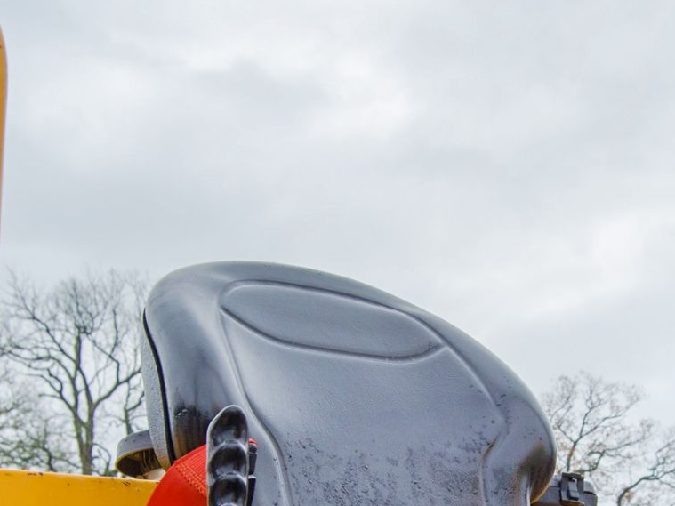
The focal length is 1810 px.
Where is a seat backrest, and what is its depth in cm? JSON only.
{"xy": [347, 407], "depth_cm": 184.7}
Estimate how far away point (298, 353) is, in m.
1.863
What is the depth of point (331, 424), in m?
1.811
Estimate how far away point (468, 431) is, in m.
1.930
